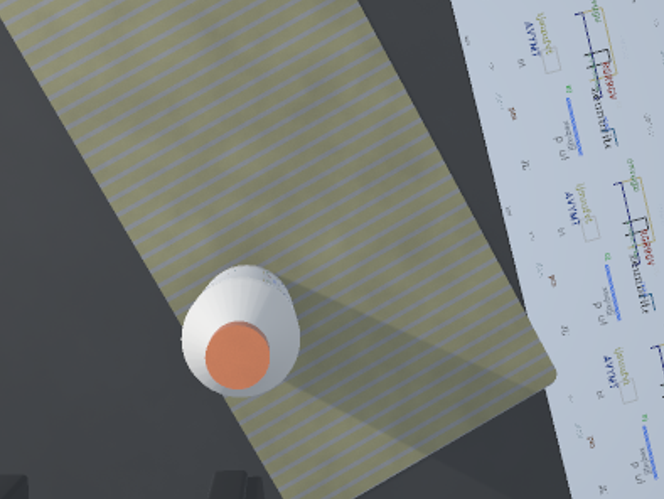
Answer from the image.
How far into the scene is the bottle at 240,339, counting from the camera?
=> About 0.30 m
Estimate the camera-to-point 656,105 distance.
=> About 1.40 m
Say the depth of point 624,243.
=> About 1.41 m
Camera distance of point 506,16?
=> About 1.36 m
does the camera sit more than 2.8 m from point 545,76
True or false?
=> False
